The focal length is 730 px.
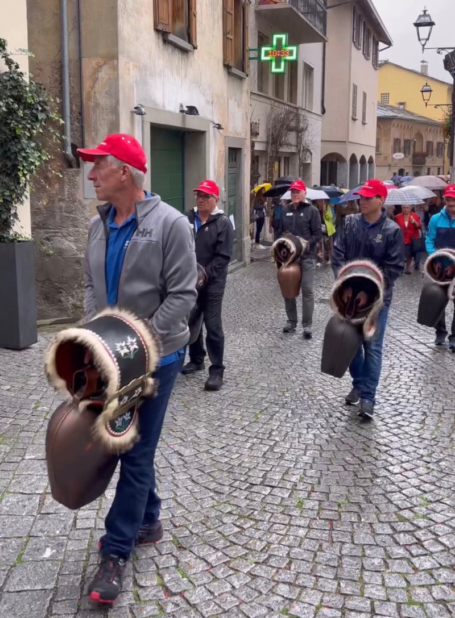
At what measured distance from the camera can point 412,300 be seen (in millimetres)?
11477

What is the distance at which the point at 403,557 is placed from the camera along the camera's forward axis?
11.4ft

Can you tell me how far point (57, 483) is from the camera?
107 inches

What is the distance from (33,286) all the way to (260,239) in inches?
550

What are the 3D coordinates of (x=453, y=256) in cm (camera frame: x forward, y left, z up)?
(705, -218, 51)

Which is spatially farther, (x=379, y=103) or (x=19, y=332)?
(x=379, y=103)

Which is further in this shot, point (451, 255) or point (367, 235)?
point (451, 255)

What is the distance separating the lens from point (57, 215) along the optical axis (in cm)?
954

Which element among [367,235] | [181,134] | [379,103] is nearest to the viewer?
[367,235]

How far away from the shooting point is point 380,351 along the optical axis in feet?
18.6

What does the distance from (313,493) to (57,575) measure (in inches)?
61.3

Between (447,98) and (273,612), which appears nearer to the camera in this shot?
(273,612)

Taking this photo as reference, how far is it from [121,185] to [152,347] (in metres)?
0.70

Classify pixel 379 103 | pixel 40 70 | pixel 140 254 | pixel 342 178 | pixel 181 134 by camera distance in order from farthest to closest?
1. pixel 379 103
2. pixel 342 178
3. pixel 181 134
4. pixel 40 70
5. pixel 140 254

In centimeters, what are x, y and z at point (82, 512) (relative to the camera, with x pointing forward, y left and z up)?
(388, 77, -108)

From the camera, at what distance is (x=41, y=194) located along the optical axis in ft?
31.2

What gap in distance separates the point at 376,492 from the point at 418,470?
1.58 feet

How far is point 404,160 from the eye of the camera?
192ft

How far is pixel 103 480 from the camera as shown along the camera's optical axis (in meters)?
2.86

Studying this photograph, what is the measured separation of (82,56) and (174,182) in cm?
380

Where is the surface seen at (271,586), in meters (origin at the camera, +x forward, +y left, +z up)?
(3.21, -0.19, -1.22)

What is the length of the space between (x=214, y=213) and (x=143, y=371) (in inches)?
152

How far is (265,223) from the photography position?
21672mm
